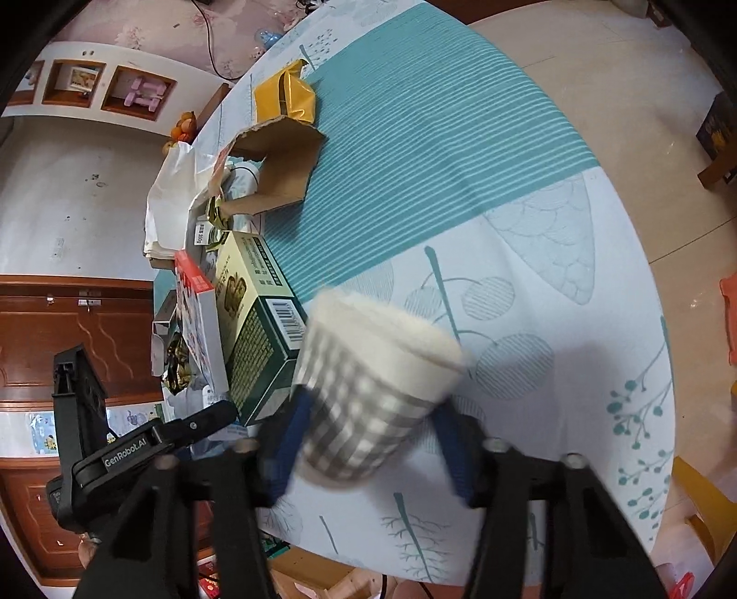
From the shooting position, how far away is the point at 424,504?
114 mm

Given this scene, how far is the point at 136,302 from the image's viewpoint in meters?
1.659

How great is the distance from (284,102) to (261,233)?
10.4cm

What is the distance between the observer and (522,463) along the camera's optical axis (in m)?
0.068

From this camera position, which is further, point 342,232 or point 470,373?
point 342,232

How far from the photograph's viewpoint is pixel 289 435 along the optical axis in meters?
0.086

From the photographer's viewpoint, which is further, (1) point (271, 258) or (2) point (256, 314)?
(1) point (271, 258)

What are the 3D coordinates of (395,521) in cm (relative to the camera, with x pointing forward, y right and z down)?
(12.3, 1.4, 11.0)

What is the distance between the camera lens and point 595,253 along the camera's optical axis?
2.91 inches

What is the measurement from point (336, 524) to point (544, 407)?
0.150 meters

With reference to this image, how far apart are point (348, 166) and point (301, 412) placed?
0.125 metres

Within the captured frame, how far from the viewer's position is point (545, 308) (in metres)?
0.087

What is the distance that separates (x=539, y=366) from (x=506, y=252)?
0.142 feet

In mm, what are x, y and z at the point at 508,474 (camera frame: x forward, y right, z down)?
(64, 39, 44)

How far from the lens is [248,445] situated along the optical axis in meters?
0.079

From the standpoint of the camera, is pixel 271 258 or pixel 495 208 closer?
pixel 495 208

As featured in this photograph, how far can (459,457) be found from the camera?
76 mm

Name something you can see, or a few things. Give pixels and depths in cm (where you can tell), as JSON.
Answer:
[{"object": "desk", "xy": [529, 193], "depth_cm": 8.7}, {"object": "checked paper cup", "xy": [368, 391]}]
